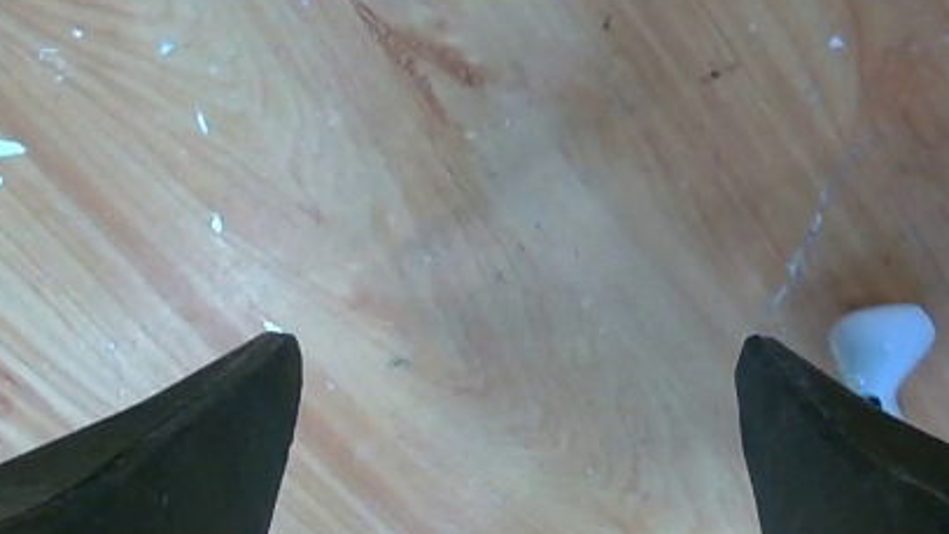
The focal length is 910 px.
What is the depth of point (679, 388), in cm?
17.2
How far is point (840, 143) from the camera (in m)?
0.140
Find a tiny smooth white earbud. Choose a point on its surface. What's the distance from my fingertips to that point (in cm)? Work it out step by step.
Where the fingertips would meet: pixel (515, 361), depth ~ 14.9 cm
Tiny smooth white earbud: pixel (880, 341), depth ~ 15.1 cm
Ahead = object depth - fingertip depth = 15.1 - 14.9 = 0.2 cm
Right of the fingertips ~ 6.1 cm
Down from the fingertips ~ -0.3 cm
Distance = sqrt(ahead**2 + right**2 + down**2) = sqrt(0.2**2 + 6.1**2 + (-0.3)**2) = 6.1 cm
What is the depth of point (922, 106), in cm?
13.4
